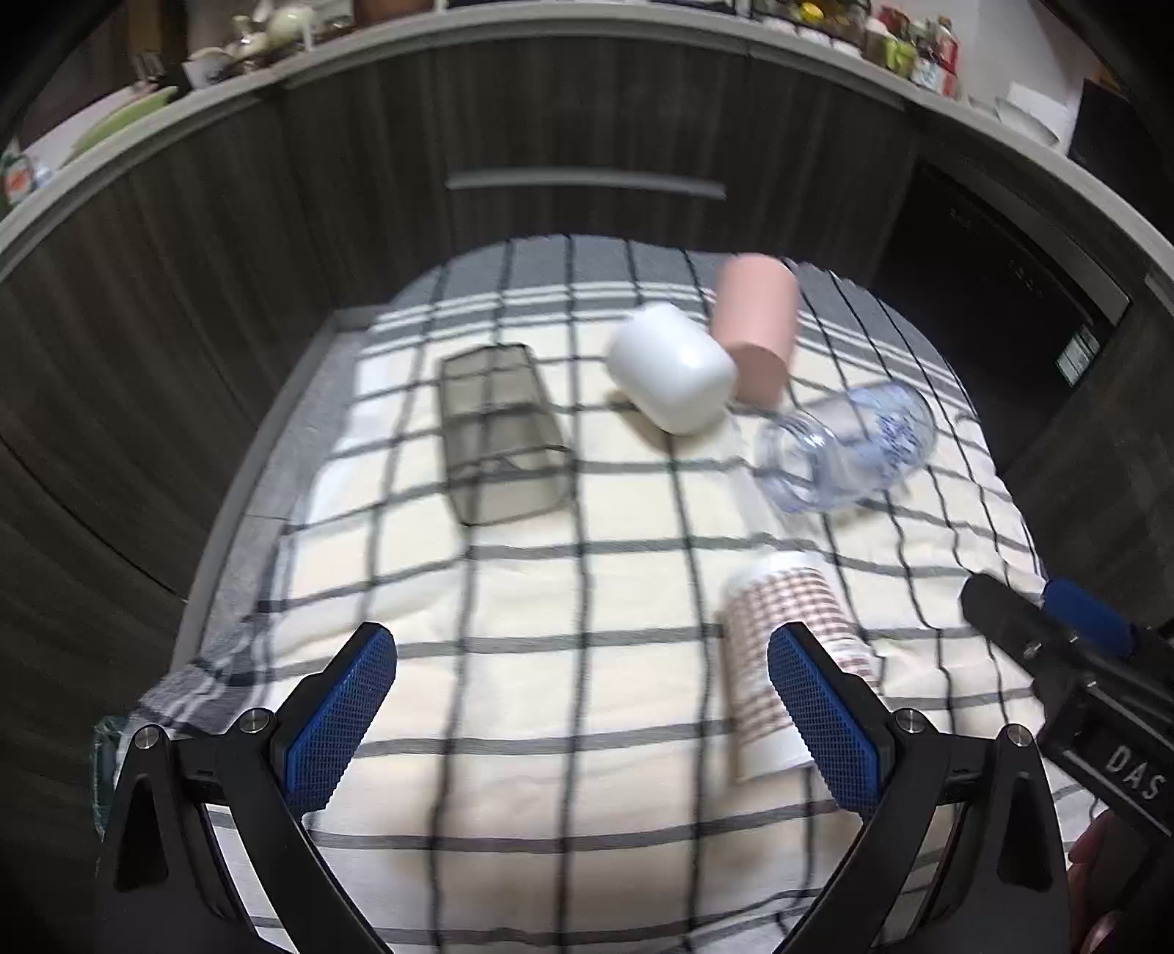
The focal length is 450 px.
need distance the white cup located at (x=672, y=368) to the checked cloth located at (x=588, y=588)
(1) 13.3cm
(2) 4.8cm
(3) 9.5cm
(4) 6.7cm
1
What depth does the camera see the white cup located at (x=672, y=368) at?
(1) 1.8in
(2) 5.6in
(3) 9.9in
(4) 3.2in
3
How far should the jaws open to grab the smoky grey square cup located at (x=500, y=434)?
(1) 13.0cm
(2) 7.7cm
2
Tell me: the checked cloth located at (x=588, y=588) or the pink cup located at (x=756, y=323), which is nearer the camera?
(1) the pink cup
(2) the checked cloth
2
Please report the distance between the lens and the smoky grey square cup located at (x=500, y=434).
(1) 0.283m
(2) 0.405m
1
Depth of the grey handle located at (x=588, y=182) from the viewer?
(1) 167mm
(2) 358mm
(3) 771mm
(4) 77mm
3
